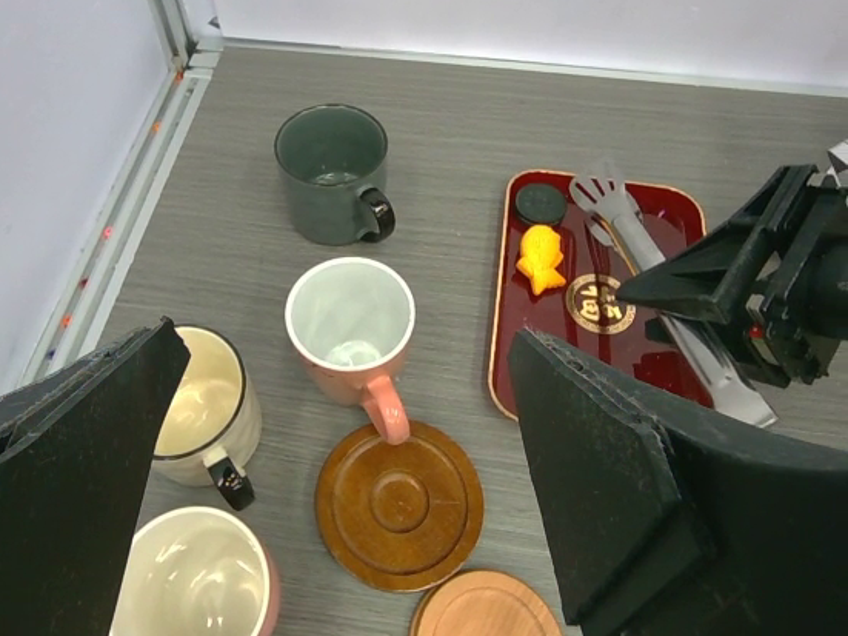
Quick check: width of the dark mug near (330, 147)? Use m. 0.078
how long is the dark mug near (330, 147)
Use m. 0.116
How far into the scene is the cream mug near (199, 450), counting from the camera? Use m. 0.350
Next, the distance between the dark red tray near (582, 314) and the dark mug near (330, 147). Use m. 0.253
What distance separates the dark red tray from the camera? Use m. 0.484
